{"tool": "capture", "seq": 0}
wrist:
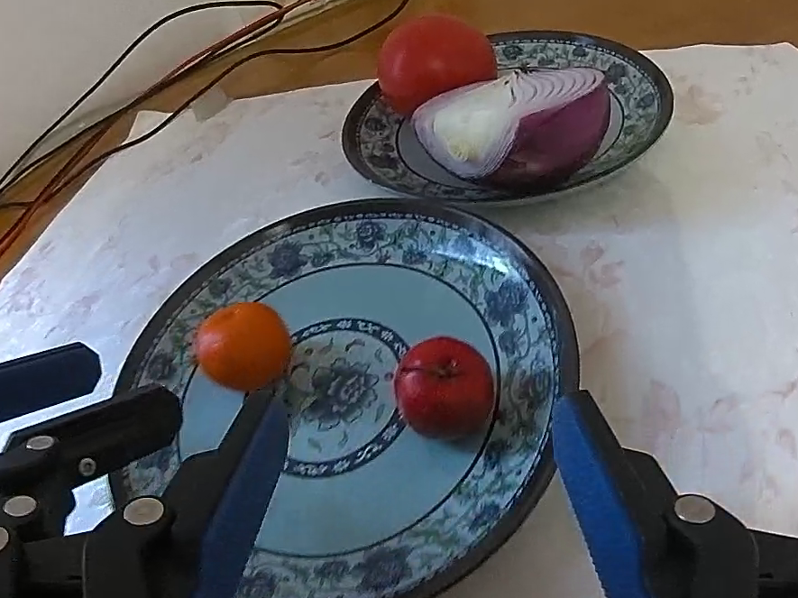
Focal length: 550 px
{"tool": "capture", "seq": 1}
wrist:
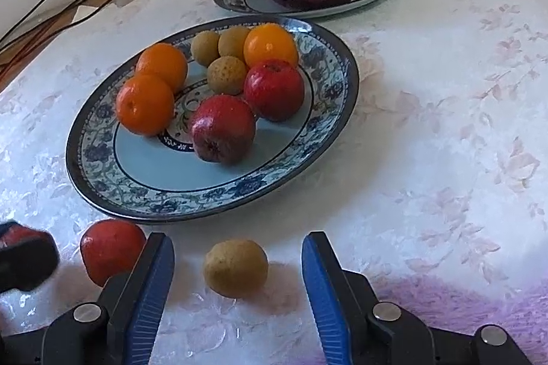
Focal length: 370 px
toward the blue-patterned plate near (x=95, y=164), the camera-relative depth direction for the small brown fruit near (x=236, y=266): farther
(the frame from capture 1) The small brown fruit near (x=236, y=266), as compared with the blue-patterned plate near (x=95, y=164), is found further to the right in the image.
